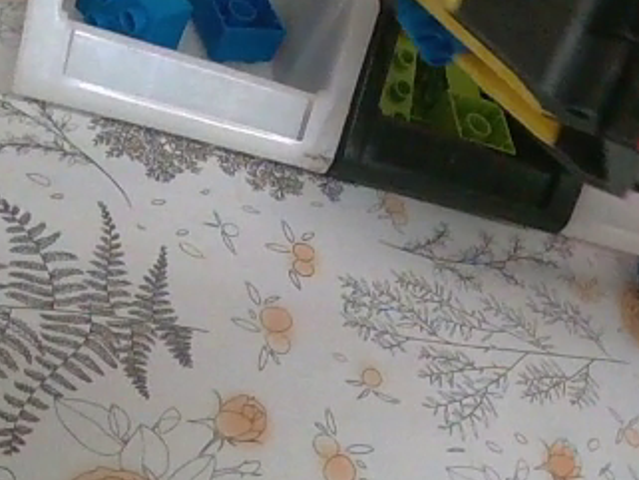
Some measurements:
Check whether the distance from the camera to the black bin @ (466,168) exceeds 20 centimetres. Answer yes or no.
Yes
Camera-to-spot at pixel (108,435) range (centimeters)? Answer in a sentence.
That's 24.0 centimetres.
Estimate the distance that separates the spot at pixel (428,30) and the black bin @ (466,168). (Unit: centimeters) Answer in a sentence.
It's about 9.4 centimetres.
